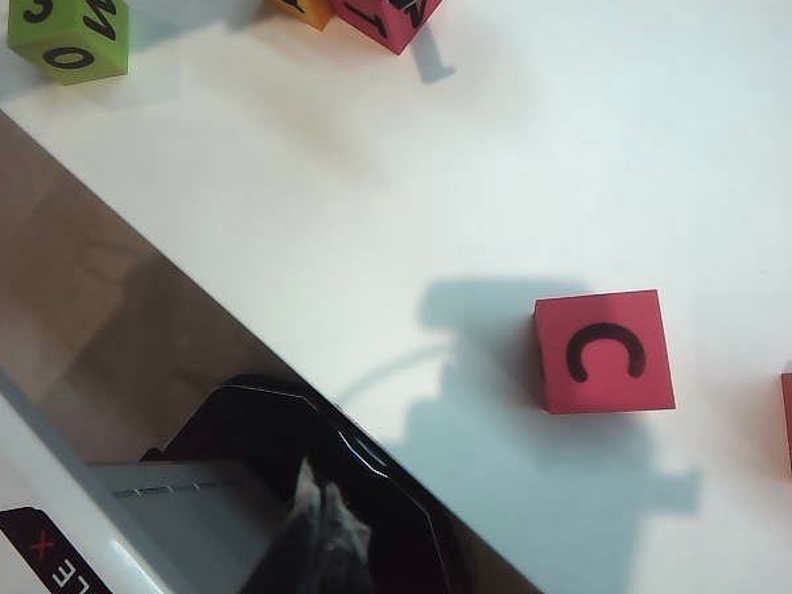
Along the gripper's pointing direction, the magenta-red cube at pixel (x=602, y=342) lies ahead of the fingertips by 147 millimetres.
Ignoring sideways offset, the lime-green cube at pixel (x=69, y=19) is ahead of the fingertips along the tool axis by 319 millimetres.
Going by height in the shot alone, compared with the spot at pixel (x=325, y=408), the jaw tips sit lower.
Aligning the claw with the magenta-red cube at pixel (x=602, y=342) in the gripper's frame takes 104 millimetres to the right and 79 millimetres down.
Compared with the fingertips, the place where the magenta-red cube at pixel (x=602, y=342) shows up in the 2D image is higher.
